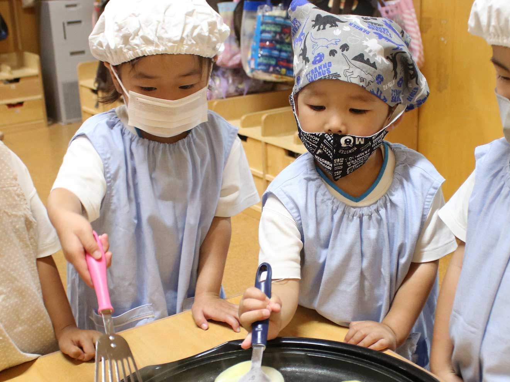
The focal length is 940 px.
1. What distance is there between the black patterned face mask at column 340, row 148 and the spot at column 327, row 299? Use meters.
0.21
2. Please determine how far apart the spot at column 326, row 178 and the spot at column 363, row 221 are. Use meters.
0.08
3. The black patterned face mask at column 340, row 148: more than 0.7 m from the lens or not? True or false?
true
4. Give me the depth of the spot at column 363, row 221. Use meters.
1.28
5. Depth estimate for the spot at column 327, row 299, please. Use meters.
1.28
